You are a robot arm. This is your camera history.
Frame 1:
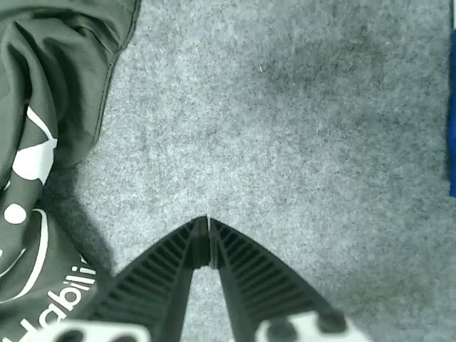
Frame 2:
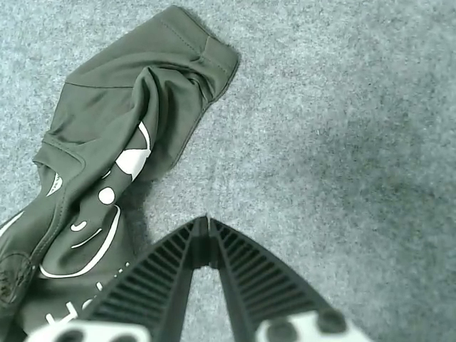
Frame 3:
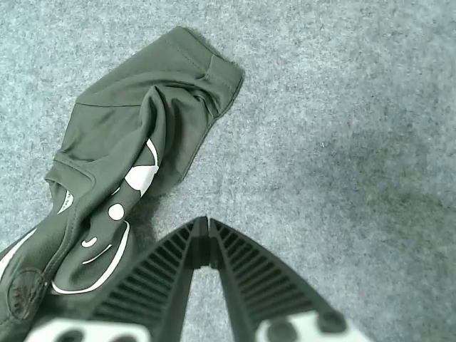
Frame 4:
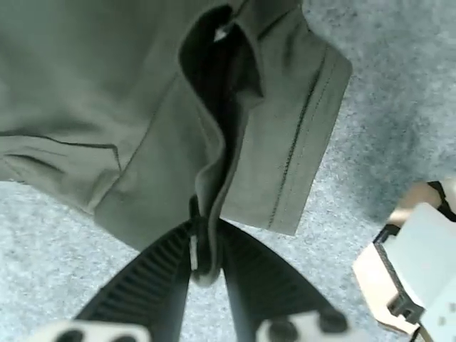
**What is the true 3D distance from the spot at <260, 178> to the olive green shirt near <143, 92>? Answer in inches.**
3.2

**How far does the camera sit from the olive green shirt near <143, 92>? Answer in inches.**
6.9

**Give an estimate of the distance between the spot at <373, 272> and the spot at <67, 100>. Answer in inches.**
8.9

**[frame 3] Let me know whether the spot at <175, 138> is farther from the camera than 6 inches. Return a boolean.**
true

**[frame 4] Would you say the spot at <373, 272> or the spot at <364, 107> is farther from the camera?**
spot at <373, 272>

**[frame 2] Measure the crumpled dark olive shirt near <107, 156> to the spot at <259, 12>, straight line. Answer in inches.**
6.4

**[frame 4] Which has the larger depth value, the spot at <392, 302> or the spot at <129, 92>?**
spot at <392, 302>

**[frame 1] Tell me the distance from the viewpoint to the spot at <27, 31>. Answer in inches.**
6.6

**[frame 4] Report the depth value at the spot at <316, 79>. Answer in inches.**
7.2

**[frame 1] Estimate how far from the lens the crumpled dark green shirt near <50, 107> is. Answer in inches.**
6.7

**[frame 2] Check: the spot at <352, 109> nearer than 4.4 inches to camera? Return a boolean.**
false

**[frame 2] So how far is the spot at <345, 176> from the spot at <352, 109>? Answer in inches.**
2.0

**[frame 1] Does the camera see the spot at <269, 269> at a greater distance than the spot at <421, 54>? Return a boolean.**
false

